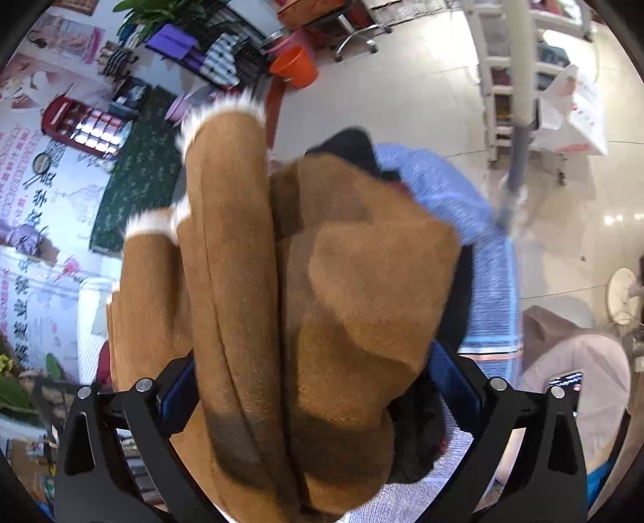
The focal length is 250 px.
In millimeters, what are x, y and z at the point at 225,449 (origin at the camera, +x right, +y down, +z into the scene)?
(-33, 65, 63)

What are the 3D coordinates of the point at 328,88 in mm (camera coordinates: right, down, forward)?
(55, -1145, 1351)

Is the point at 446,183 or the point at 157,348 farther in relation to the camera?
the point at 446,183

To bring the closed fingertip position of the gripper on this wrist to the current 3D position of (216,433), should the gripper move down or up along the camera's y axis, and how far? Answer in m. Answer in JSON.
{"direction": "down", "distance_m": 0.023}

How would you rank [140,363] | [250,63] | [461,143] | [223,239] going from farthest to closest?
[250,63]
[461,143]
[140,363]
[223,239]

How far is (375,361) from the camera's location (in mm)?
79

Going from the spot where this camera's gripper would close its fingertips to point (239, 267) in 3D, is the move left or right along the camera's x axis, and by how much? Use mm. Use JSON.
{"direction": "left", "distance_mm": 27}

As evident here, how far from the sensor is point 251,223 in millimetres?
82

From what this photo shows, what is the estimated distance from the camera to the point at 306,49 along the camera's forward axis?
52.26 inches

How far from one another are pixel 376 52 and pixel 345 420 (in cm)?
185.6

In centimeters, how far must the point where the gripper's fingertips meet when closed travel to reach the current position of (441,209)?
19.4

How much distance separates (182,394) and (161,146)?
9.204 feet

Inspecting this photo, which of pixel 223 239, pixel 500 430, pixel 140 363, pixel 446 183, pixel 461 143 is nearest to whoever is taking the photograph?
pixel 500 430

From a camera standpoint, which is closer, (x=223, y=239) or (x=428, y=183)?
(x=223, y=239)

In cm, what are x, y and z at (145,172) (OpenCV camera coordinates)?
(-172.1, -87.4, 188.4)

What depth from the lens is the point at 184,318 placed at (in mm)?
122

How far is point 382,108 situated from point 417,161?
3.473ft

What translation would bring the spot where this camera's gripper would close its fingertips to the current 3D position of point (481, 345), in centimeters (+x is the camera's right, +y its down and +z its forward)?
(15.2, 4.3, 6.0)

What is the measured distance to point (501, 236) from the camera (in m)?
0.20

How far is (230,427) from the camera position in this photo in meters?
0.06

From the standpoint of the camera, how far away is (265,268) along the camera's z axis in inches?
3.24

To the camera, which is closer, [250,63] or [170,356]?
[170,356]

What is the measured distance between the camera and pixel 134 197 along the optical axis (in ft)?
5.93

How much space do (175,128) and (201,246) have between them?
9.602ft

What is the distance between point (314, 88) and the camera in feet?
4.70

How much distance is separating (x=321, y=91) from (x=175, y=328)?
68.14 inches
